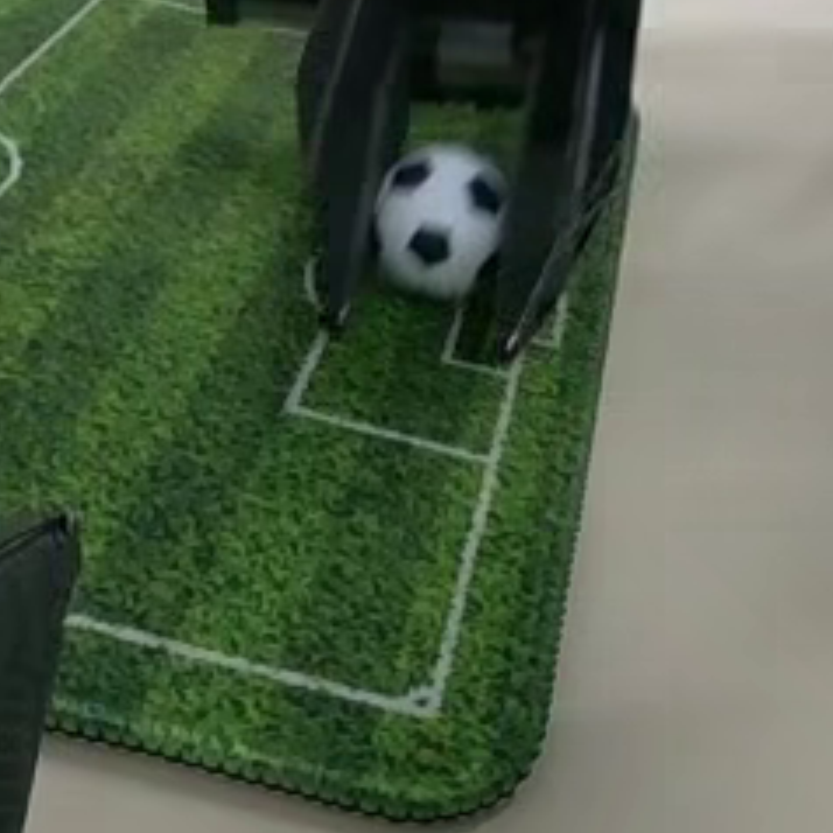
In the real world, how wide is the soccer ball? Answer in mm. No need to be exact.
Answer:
20 mm.
